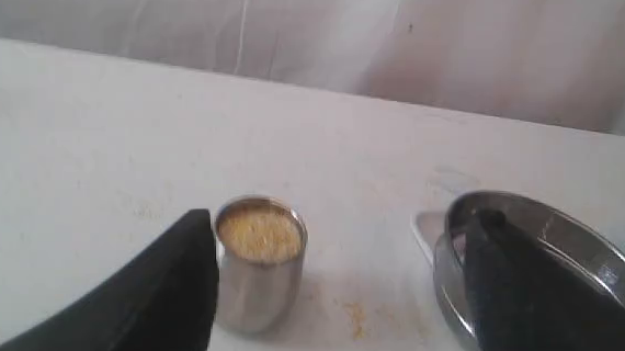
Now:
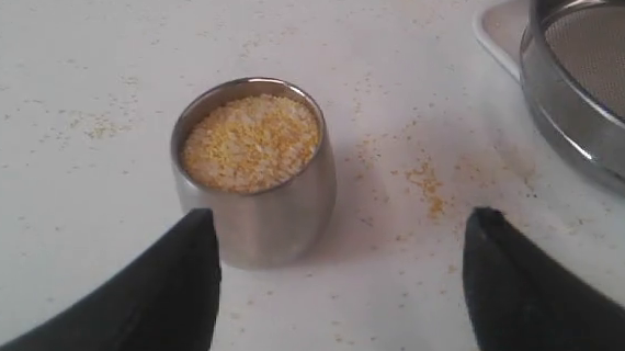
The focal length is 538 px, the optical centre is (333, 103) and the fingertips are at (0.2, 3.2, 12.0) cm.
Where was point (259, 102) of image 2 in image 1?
[269, 216]
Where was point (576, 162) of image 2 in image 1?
[455, 327]
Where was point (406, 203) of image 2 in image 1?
[338, 323]
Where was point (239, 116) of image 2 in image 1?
[256, 220]
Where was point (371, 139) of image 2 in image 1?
[324, 274]
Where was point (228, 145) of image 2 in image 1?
[247, 234]
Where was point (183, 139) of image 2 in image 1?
[220, 223]
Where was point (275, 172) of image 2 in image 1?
[271, 257]
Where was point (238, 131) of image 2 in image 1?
[254, 227]
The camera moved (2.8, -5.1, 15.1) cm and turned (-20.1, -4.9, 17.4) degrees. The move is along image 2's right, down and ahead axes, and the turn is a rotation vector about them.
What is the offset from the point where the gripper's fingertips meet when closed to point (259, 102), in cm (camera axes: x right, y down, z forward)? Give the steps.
Same point in image 1: (269, 216)
Lens distortion: small
Without the rotation = (269, 216) rotated by (20.1, 4.9, -17.4) degrees = (323, 35)
Disparity in y = 35 - 102 = -67 px
Pixels from centre = 35 - 103 = -68 px
Depth = (focal length · move down - pixels from centre · move ahead) / disparity = (538 · (-5.1) - (-68) · 15.1) / (-67) = (-2743.8 - (-1026.8)) / (-67) = -1717 / (-67) = 25.6 cm
Right of the camera = (x - centre x) · depth / focal length = (259 - 333) · 25.6 / 538 = -3.5 cm
Down from the camera = (y - centre y) · depth / focal length = (102 - 103) · 25.6 / 538 = 0.0 cm
From the fingertips = (right, down, depth) - fingertips = (-3.5, 0.0, 25.6) - (0.2, 3.2, 12.0) = (-3.7, -3.2, 13.6) cm
Between the fingers? no
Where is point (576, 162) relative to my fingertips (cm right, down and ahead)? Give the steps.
Same point in image 1: (455, 327)
Lens distortion: small
Without the rotation = (455, 327) rotated by (20.1, 4.9, -17.4) degrees = (526, 82)
Disparity in y = 82 - 162 = -80 px
Pixels from centre = 82 - 103 = -21 px
Depth = (focal length · move down - pixels from centre · move ahead) / disparity = (538 · (-5.1) - (-21) · 15.1) / (-80) = (-2743.8 - (-317.1)) / (-80) = -2426.7 / (-80) = 30.3 cm
Right of the camera = (x - centre x) · depth / focal length = (576 - 333) · 30.3 / 538 = 13.7 cm
Down from the camera = (y - centre y) · depth / focal length = (162 - 103) · 30.3 / 538 = 3.3 cm
From the fingertips = (right, down, depth) - fingertips = (13.7, 3.3, 30.3) - (0.2, 3.2, 12.0) = (13.5, 0.1, 18.3) cm
Between the fingers? no
